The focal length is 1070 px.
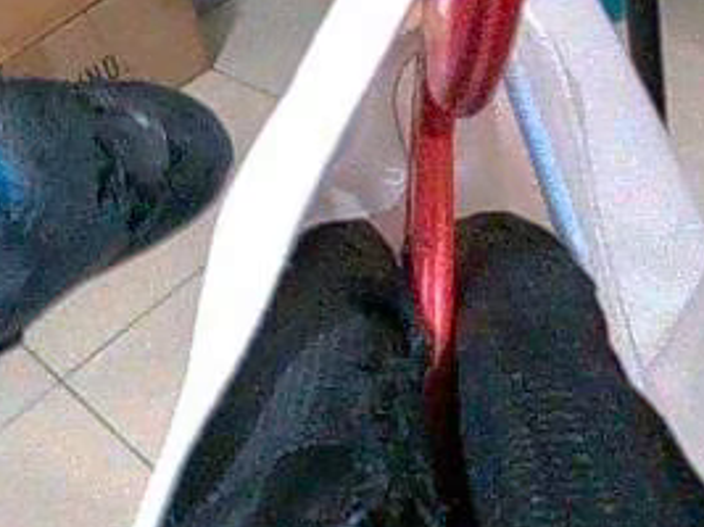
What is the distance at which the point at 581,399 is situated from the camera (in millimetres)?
68

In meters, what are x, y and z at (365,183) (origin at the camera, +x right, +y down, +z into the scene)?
(0.001, -0.007, 0.087)

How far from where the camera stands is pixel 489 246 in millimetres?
84

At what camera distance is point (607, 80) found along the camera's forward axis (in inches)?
4.98

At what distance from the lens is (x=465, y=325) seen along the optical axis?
7.7 cm

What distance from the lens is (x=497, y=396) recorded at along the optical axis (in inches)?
2.71

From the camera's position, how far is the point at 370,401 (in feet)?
0.218

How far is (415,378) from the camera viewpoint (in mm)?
70

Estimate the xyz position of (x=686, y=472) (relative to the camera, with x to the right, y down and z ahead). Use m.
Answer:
(0.020, 0.013, 0.067)

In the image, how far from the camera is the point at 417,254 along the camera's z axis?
81 millimetres

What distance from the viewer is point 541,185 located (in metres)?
0.110

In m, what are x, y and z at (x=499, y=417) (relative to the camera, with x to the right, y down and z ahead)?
(0.009, 0.009, 0.067)
